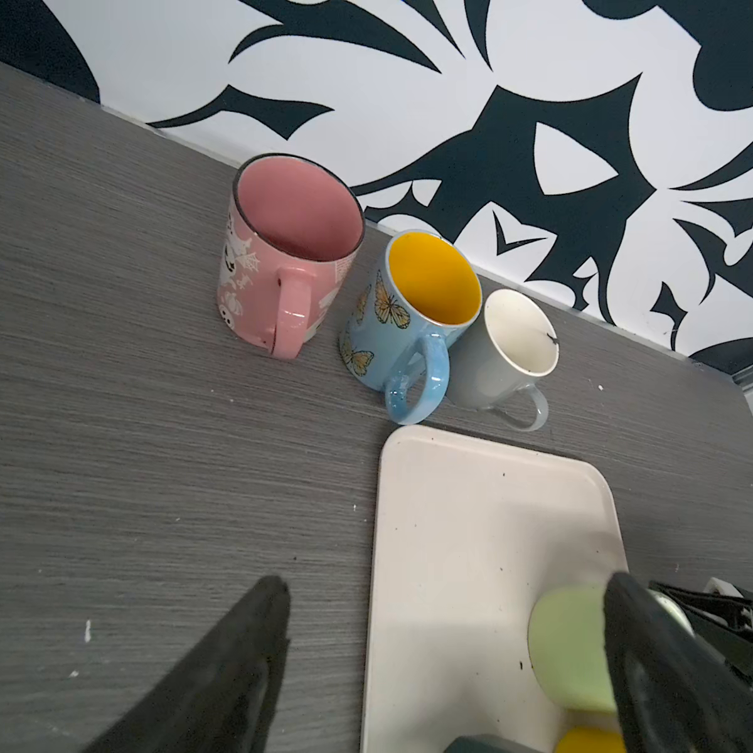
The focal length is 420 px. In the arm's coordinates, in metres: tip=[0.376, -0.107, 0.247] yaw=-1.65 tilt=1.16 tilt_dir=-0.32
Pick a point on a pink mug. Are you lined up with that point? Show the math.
Pink mug: at (295, 221)
Going straight down, the gripper lands at: (254, 655)
Gap right in the picture: about -0.049 m (as if seen from straight overhead; perspective puts the point's pixel right of the landing spot)
Gap up in the picture: about 0.260 m
Picture right, in the arm's axes = (cos(yaw), sin(yaw)) = (cos(-1.65), sin(-1.65)) = (-0.079, -0.997)
Picture up, in the arm's axes = (-sin(yaw), cos(yaw)) = (0.997, -0.079)
Move = gap right * picture right + gap up * picture up = -0.049 * (-0.079, -0.997) + 0.260 * (0.997, -0.079) = (0.263, 0.028) m
Target = tip + move = (0.376, -0.107) + (0.263, 0.028) = (0.639, -0.079) m
Distance to move = sqrt(0.263^2 + 0.028^2) = 0.264 m
Lined up (within 0.02 m)? 0.264 >= 0.02, so no
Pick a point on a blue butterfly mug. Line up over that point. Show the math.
Blue butterfly mug: at (420, 291)
Going straight down, the gripper lands at: (254, 655)
Gap right in the picture: about 0.063 m
Gap up in the picture: about 0.247 m
Picture right, in the arm's axes = (cos(yaw), sin(yaw)) = (cos(-1.65), sin(-1.65)) = (-0.079, -0.997)
Picture up, in the arm's axes = (-sin(yaw), cos(yaw)) = (0.997, -0.079)
Move = gap right * picture right + gap up * picture up = 0.063 * (-0.079, -0.997) + 0.247 * (0.997, -0.079) = (0.241, -0.082) m
Target = tip + move = (0.376, -0.107) + (0.241, -0.082) = (0.617, -0.189) m
Distance to move = sqrt(0.241^2 + (-0.082)^2) = 0.255 m
Lined up before the move (within 0.02 m)? 0.255 >= 0.02, so no
